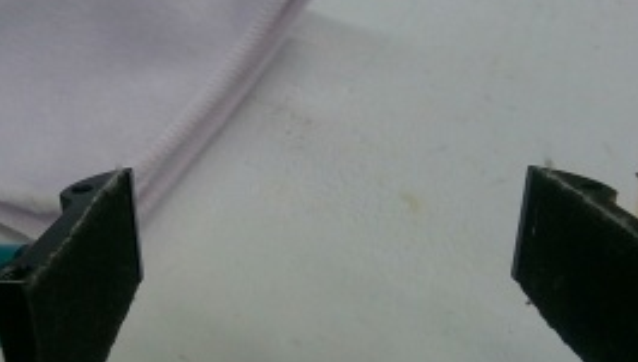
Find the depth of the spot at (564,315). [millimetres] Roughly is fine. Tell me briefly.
89 millimeters from the camera.
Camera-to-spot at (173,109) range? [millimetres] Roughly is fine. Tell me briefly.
206 millimeters, roughly.
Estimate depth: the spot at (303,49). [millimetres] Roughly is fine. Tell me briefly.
Around 267 millimeters.
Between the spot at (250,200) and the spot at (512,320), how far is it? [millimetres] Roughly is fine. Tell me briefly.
They're about 97 millimeters apart.
